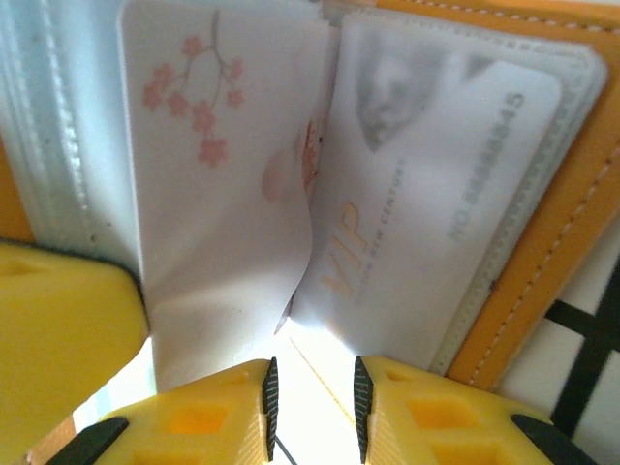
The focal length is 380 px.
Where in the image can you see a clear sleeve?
(525, 184)

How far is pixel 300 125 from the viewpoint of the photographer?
7.8 centimetres

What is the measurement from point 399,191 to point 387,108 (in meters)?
0.01

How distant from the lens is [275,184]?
7.9 cm

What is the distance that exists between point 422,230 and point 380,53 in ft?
0.11

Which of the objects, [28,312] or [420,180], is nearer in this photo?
[28,312]

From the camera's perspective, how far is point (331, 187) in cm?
8.8

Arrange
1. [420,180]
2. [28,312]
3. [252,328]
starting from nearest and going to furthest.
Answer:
[28,312], [420,180], [252,328]

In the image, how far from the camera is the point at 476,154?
61mm

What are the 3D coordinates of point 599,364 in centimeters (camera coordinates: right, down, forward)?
(4.5, 2.0, 5.9)

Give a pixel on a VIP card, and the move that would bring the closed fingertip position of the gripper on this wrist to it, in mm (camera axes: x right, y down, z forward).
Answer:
[426,213], offset (19, -39, -23)

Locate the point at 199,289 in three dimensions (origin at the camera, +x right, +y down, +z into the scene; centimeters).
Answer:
(-2.1, 1.0, 7.3)

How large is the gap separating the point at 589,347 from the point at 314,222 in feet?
0.20

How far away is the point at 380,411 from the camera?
68 mm

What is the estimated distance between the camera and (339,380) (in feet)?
0.34

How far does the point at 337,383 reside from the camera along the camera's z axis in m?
0.10

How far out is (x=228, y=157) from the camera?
6.4 cm

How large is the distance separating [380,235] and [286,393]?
0.08 metres

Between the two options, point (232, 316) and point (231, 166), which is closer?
point (231, 166)
